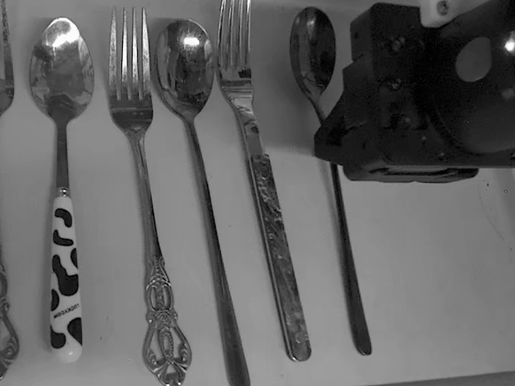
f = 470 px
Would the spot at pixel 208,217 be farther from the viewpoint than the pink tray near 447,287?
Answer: No
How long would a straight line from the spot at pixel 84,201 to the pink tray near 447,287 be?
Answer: Approximately 9 inches
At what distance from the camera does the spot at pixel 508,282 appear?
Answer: Approximately 14 inches
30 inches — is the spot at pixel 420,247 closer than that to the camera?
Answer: Yes
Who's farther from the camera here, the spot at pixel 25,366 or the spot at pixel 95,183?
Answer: The spot at pixel 95,183
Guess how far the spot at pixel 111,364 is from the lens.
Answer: Approximately 9 inches
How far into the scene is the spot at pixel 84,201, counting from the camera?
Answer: Approximately 10 inches
